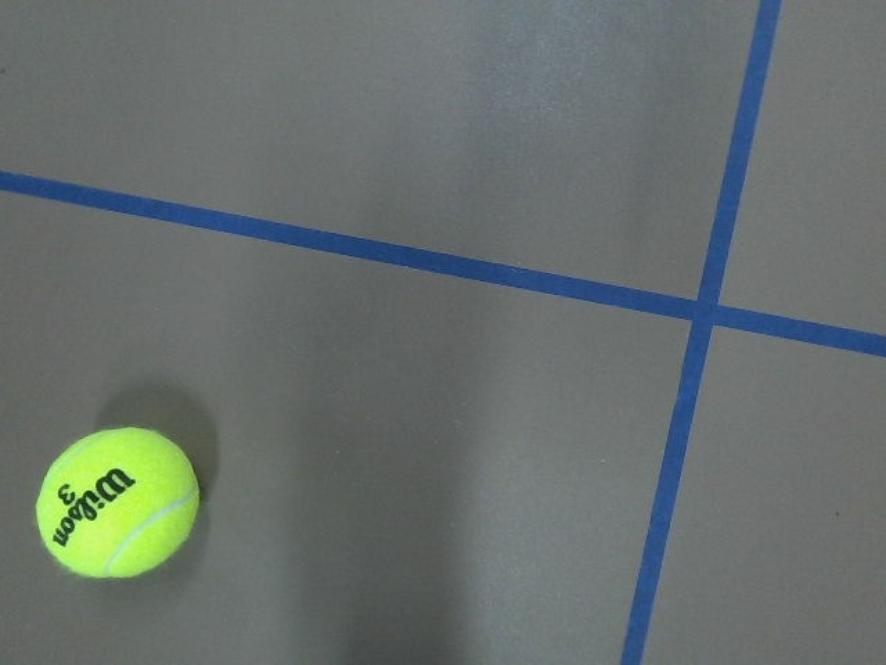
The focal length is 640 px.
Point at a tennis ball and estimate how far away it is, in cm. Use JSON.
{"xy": [118, 499], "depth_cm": 27.5}
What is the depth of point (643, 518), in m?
0.319
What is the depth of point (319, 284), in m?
0.329
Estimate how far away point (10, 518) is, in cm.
34.6
